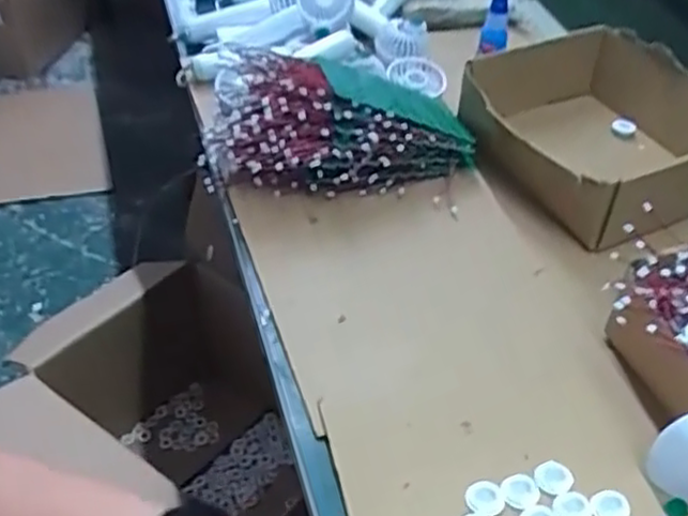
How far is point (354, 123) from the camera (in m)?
0.591
